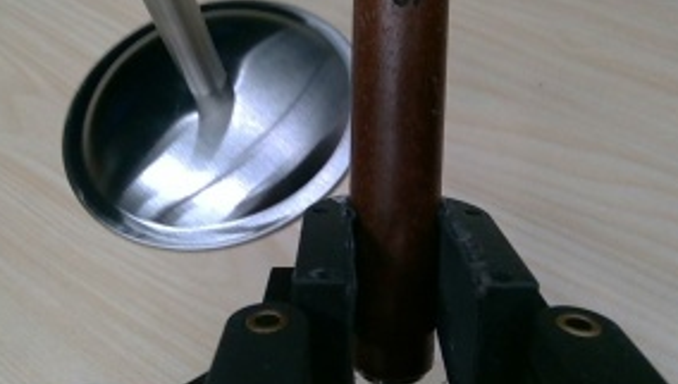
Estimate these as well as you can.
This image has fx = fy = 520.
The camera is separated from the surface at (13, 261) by 8.7 inches.
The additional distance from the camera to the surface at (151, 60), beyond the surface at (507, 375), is 7.2 inches.
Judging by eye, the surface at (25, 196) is 9.3 inches from the camera.
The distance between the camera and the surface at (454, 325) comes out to 3.3 inches.
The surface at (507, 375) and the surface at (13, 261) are 8.7 inches apart.
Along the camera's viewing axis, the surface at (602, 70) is 9.3 inches out.
